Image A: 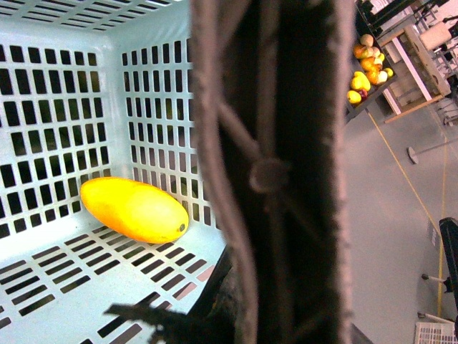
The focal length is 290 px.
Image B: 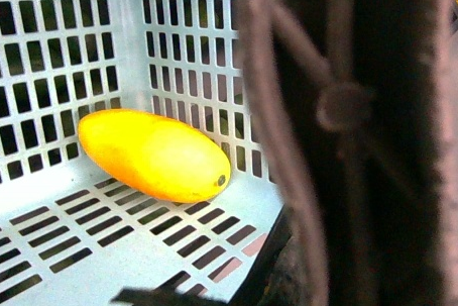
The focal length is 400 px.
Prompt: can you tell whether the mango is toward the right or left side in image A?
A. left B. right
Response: A

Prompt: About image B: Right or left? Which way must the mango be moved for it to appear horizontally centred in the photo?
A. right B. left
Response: A

